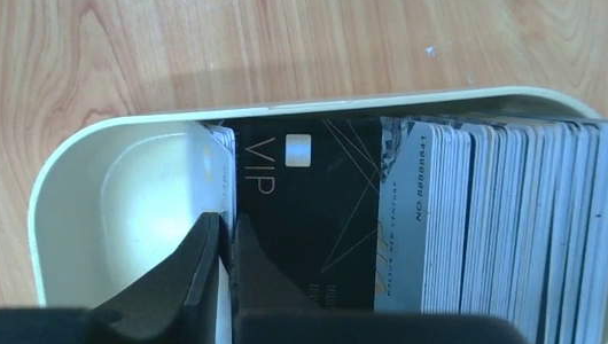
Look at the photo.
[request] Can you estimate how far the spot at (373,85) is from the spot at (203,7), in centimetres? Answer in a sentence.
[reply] Measured point to point, the spot at (203,7) and the spot at (373,85) are 7.2 cm apart.
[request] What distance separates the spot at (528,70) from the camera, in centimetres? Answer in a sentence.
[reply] Along the camera's viewing axis, the spot at (528,70) is 19.4 cm out.
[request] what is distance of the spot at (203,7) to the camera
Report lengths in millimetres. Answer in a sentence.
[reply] The depth of the spot at (203,7) is 184 mm.
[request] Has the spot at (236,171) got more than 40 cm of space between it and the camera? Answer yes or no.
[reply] no
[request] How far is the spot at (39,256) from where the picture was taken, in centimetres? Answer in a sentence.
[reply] The depth of the spot at (39,256) is 15.4 cm.
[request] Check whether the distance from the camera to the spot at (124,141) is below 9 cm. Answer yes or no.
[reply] no
